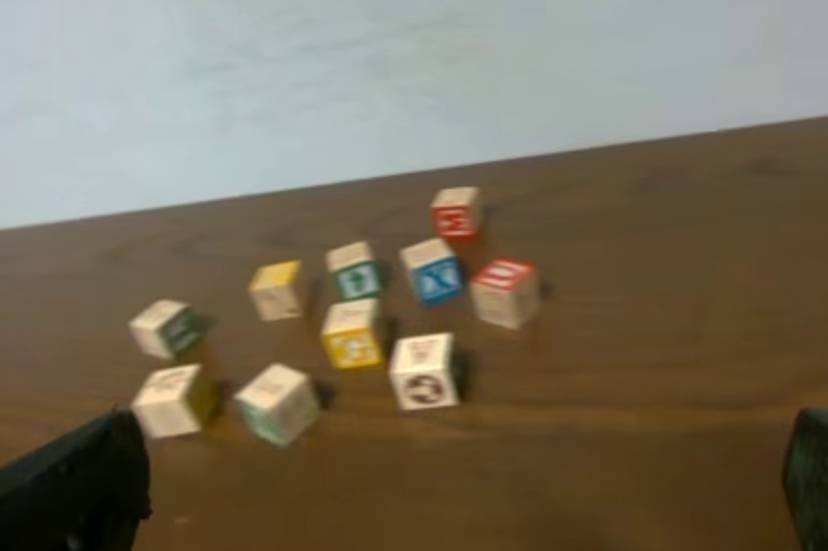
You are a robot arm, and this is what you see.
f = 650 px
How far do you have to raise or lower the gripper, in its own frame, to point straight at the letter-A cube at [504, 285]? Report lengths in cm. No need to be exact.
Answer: Move the gripper 12 cm down.
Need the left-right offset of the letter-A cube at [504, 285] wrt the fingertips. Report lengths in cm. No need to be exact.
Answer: Close to 3 cm right.
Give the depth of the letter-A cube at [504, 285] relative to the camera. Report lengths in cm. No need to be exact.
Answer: 39 cm or so.
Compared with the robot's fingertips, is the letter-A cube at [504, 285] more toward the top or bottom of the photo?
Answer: The letter-A cube at [504, 285] is nearer the top of the photo than the robot's fingertips.
